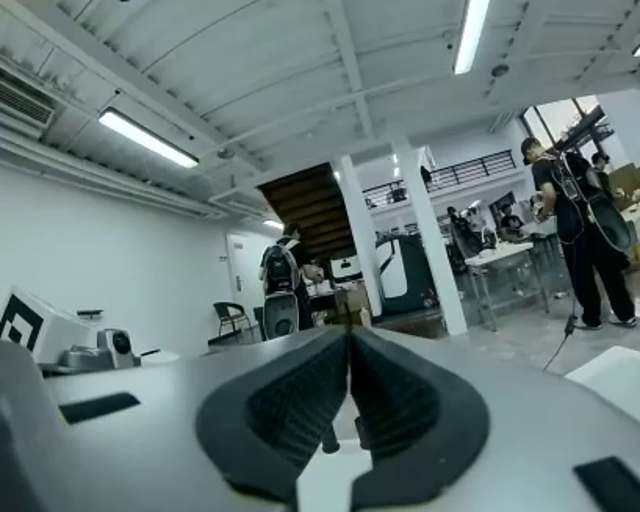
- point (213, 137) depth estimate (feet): 7.7
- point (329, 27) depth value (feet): 4.4
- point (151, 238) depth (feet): 10.4
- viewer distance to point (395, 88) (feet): 7.1
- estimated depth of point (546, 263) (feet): 10.0
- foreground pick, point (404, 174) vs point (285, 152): point (404, 174)
